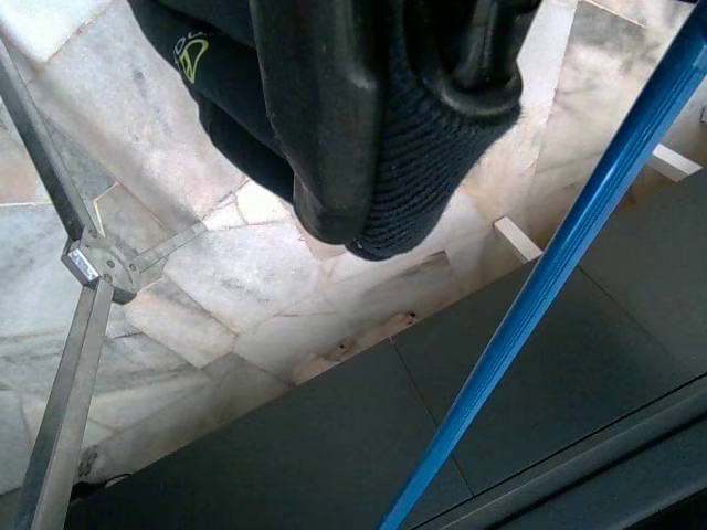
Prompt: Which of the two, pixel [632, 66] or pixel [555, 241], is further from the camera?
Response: pixel [632, 66]

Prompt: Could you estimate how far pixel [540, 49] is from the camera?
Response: 83 cm

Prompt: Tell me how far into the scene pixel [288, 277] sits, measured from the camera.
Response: 99 cm

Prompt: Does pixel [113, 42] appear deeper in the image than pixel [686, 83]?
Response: yes

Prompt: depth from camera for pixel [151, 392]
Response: 108 cm

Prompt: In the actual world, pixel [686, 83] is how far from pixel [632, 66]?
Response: 108 cm

